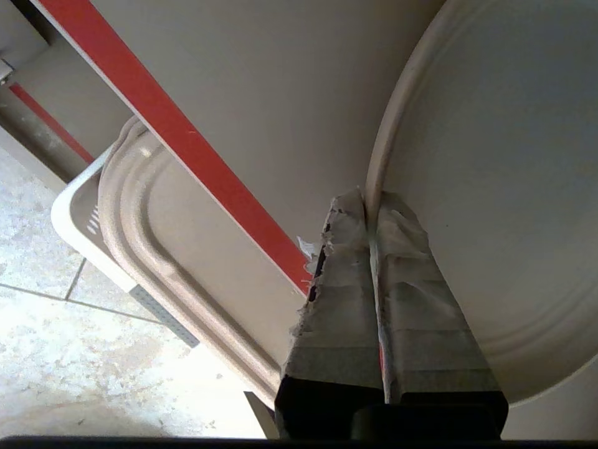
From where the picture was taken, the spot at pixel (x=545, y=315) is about 21.9 centimetres away.
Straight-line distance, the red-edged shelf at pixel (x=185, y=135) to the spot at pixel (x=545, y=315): 21.5 centimetres.
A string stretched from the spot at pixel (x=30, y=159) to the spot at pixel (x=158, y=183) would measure 28.0 centimetres.
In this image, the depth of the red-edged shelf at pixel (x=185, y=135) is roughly 12.5 centimetres.
